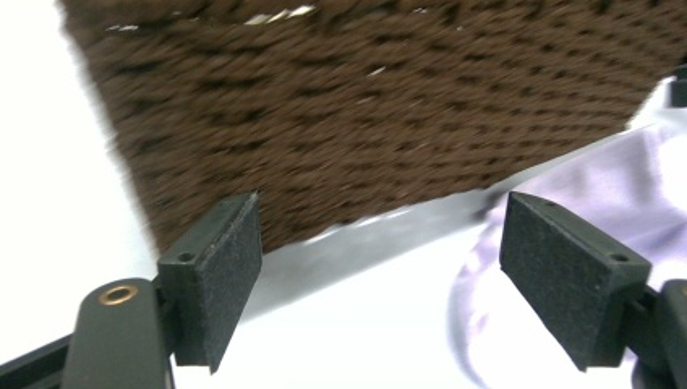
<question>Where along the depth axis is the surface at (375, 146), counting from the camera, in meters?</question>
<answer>0.157 m</answer>
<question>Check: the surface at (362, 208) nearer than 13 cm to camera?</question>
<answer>No</answer>
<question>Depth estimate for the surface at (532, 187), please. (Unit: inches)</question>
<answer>9.8 in</answer>
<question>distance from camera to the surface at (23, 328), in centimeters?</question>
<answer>14.4 cm</answer>
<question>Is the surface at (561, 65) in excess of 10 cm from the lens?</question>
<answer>Yes</answer>
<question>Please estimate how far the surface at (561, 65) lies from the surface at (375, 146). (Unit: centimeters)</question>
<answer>11.8 cm</answer>
